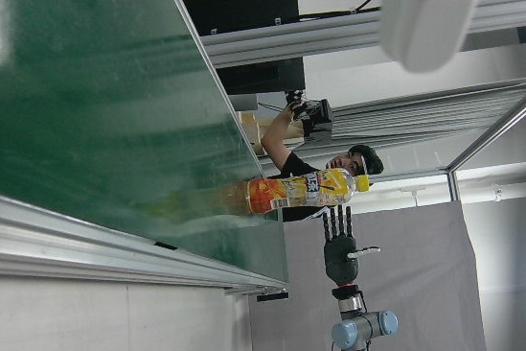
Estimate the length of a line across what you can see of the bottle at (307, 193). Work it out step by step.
Physical size ≈ 6.1 cm
Edge pixels: (305, 174), (309, 205)
Apparent size = √((309 − 305)² + (205 − 174)²) = 31 px
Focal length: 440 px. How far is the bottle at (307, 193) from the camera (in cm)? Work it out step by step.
Distance = focal length × physical size / apparent size = 440 × 6.1 / 31 = 86.6 cm
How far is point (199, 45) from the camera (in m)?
0.519
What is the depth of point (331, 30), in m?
0.734
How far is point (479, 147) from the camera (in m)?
1.521
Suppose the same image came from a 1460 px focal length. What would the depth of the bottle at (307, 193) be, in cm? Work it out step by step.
Distance = focal length × physical size / apparent size = 1460 × 6.1 / 31 = 287.3 cm
